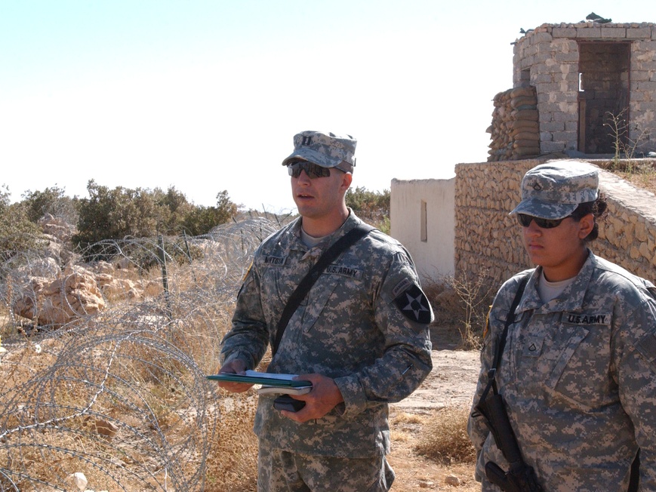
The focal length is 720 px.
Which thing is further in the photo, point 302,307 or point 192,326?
point 192,326

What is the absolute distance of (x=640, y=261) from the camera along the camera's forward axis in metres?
6.81

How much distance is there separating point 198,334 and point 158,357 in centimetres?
109

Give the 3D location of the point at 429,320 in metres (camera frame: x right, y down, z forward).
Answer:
(0.30, 0.22, 2.14)

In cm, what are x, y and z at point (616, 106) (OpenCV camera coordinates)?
(530, -257, 1329)

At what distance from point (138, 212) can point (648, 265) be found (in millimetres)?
13973

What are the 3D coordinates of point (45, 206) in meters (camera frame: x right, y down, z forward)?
(-9.92, -1.39, 25.28)

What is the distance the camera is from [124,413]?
530 cm

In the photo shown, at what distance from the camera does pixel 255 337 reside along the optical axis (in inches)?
97.3

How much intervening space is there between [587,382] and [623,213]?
5.77 m

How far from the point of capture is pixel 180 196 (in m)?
23.9

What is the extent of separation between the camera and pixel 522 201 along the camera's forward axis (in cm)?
201

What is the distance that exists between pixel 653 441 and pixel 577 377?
0.22 m

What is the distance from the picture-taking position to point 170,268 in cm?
1234

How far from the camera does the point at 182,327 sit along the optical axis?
567 cm

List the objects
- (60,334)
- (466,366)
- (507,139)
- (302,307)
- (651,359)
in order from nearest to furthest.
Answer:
1. (651,359)
2. (302,307)
3. (60,334)
4. (466,366)
5. (507,139)

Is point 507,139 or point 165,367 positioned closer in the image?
point 165,367

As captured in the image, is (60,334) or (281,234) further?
(60,334)

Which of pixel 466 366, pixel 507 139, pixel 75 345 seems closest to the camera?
pixel 75 345

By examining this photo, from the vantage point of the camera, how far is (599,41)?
11.9 meters

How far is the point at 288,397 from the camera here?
2054 millimetres

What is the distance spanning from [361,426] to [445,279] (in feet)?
33.3

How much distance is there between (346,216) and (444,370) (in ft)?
16.4
